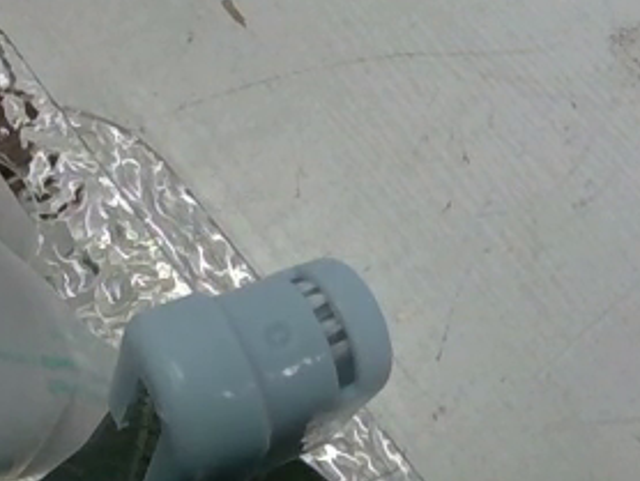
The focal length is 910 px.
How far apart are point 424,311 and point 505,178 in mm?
51

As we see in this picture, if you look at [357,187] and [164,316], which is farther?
[357,187]

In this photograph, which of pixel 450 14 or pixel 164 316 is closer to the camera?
pixel 164 316

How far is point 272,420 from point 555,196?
23.4 centimetres

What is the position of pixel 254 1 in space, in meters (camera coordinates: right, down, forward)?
(-0.023, -0.080, 0.308)

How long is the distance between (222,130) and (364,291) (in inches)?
8.69

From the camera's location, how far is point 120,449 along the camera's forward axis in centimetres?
10.6

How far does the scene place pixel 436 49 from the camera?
0.31 metres

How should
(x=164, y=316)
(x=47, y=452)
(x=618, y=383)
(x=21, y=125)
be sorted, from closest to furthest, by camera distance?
(x=164, y=316) → (x=47, y=452) → (x=21, y=125) → (x=618, y=383)

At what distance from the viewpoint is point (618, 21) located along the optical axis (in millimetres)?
313

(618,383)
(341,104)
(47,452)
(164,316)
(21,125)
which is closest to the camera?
(164,316)

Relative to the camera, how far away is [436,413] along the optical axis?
0.894 ft

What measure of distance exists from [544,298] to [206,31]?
0.14 meters

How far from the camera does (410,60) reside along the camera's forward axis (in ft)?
1.00

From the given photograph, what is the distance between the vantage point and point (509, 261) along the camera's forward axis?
0.29 m

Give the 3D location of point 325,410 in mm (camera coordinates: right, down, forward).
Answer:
(0, 14, 77)

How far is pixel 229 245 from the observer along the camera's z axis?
11.12 inches

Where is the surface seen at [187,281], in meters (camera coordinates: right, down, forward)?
(-0.041, 0.013, 0.276)

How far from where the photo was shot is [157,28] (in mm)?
303

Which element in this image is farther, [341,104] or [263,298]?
[341,104]

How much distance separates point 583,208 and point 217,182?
4.49 inches

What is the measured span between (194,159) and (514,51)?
11.0 centimetres

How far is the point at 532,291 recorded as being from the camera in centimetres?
28.5
